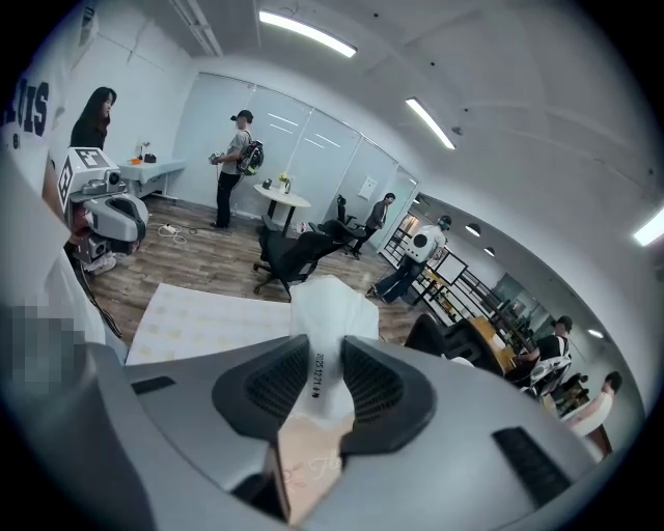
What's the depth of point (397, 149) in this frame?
Roughly 2889 mm

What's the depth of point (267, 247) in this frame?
Roughly 1427 mm

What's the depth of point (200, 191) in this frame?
Roughly 2296 mm

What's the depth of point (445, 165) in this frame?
Roughly 2987 mm

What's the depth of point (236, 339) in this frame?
Roughly 427 mm

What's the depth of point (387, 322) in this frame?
Roughly 2089 mm

